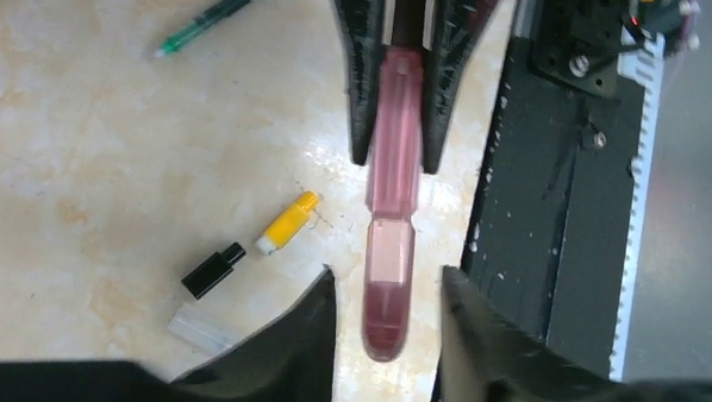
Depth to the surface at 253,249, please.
277mm
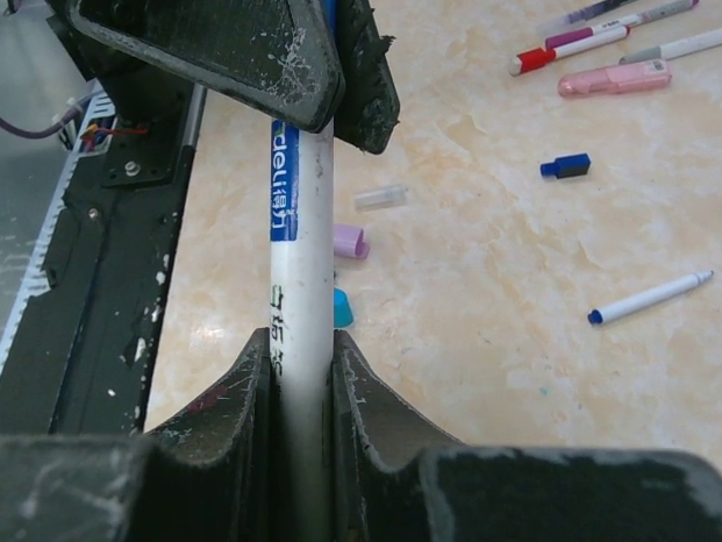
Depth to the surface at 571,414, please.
305mm
